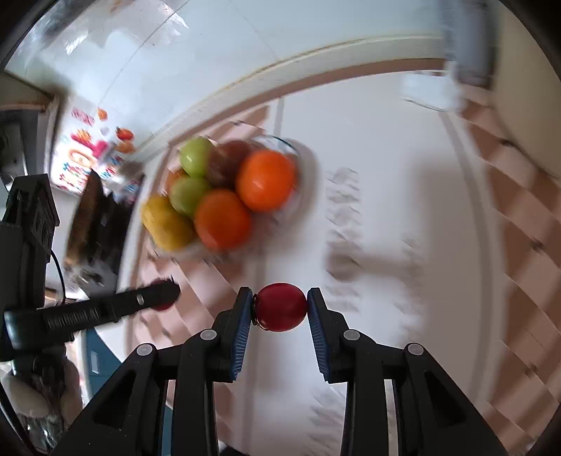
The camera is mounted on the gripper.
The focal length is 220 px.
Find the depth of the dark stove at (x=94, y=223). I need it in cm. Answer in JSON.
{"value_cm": 39.1}

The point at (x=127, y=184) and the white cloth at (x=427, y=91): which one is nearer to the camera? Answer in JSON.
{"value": "white cloth at (x=427, y=91)"}

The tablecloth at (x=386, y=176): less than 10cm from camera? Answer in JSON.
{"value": false}

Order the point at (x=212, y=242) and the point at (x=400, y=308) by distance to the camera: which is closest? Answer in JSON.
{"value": "point at (x=400, y=308)"}

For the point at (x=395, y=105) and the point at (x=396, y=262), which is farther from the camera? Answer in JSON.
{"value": "point at (x=395, y=105)"}

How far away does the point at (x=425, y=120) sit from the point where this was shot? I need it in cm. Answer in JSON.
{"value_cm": 17.7}

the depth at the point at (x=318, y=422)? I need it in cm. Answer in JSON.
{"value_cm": 14.8}

